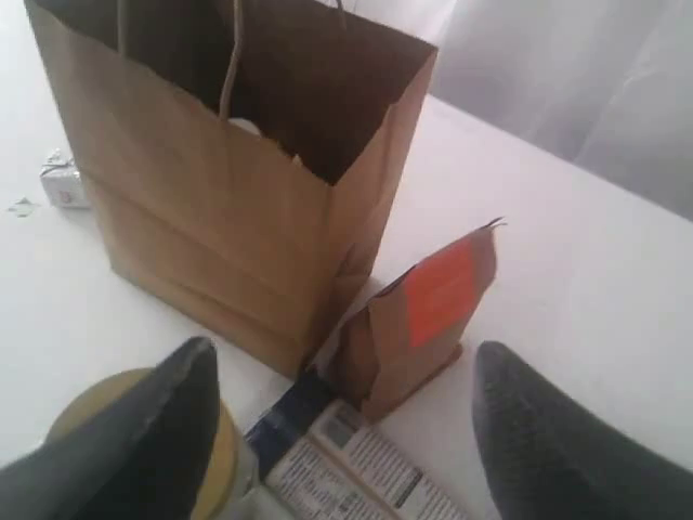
Prompt: How far does the camera sit from point (245, 323) in cm? Reply in plain English.
Response: Point (245, 323) sits about 43.3 centimetres away.

Prompt: How far away from the viewer does point (541, 356) sit in cm? Reply in plain English.
Response: Its depth is about 52.2 centimetres.

Prompt: In terms of distance from the camera, does point (142, 413) exceed point (313, 309)? Return a boolean.
Response: False

